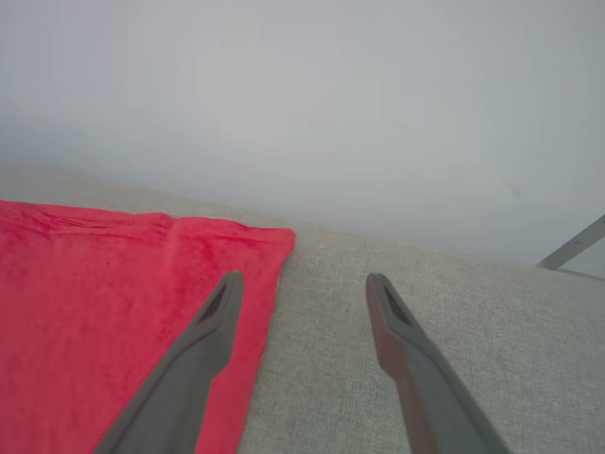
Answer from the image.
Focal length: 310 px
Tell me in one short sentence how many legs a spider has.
A spider has eight legs.
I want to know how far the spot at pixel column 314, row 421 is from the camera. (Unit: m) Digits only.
0.178
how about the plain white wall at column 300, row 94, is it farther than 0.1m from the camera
Yes
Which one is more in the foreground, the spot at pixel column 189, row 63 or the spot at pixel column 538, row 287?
spot at pixel column 538, row 287
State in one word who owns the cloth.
Unknown
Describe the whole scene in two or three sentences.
A red cloth lies on a flat grey surface, with a plain pale background behind it. Two dark gripper fingers reach in from the bottom of the view, and a grey bar-like shape shows at the right edge.
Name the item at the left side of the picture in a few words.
A red piece of fabric.
